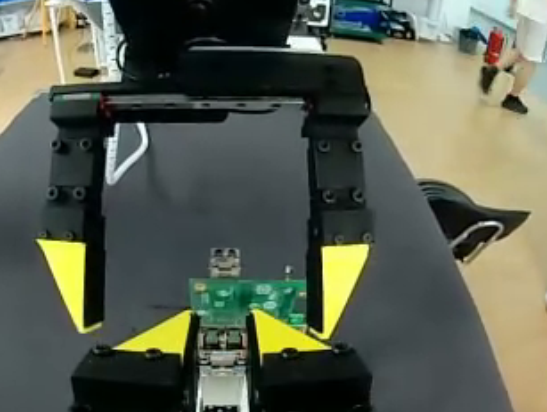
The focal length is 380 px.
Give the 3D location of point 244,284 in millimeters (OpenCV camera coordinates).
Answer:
(-14, 41, 191)

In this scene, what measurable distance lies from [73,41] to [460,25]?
4.61 m

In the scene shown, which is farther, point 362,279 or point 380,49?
point 380,49

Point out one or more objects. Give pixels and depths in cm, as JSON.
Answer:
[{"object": "small silver optical module", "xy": [221, 387], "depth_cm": 11.8}]

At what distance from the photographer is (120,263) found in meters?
0.37

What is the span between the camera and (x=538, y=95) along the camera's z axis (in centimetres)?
306.4

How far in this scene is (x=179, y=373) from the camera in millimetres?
77

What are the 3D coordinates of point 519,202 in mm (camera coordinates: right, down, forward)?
(1332, 6, 1719)

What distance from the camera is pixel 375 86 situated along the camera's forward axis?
2.62 m

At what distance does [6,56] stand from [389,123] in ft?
12.32

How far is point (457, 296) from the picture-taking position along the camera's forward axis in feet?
1.21

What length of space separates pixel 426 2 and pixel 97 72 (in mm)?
3771

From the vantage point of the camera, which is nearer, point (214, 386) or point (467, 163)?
point (214, 386)

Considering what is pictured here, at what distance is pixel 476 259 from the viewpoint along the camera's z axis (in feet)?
4.62

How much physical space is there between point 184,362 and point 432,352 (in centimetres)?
30.8

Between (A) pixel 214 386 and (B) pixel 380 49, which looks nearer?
(A) pixel 214 386

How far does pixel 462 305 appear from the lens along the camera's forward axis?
14.10 inches

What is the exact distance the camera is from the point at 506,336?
113.3 cm
